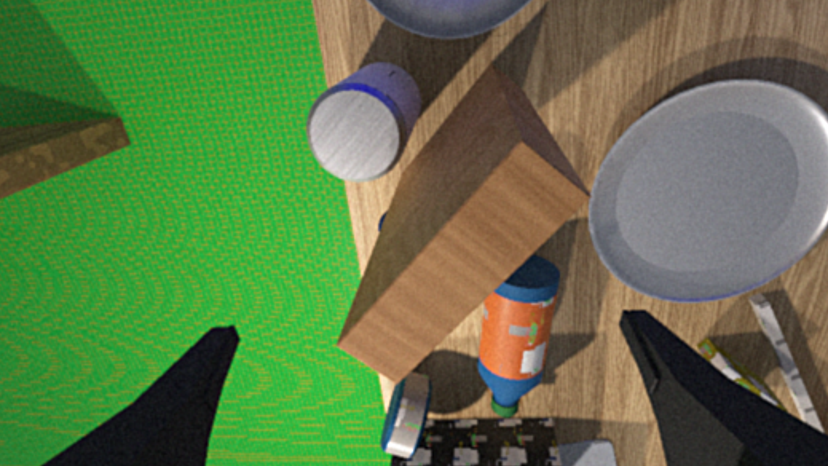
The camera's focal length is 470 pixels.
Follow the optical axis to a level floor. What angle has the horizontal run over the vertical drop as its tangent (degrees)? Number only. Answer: 27
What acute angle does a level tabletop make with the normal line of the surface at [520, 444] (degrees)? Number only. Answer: 0
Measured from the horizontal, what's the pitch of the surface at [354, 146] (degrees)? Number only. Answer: 0
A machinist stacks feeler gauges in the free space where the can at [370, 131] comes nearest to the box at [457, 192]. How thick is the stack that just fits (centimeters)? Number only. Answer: 1.9
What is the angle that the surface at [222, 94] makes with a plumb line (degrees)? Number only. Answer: 90
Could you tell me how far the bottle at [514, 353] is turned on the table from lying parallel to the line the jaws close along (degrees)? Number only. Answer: 86
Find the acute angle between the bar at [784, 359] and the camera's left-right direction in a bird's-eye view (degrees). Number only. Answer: 56
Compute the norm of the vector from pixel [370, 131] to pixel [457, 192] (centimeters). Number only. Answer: 11.9
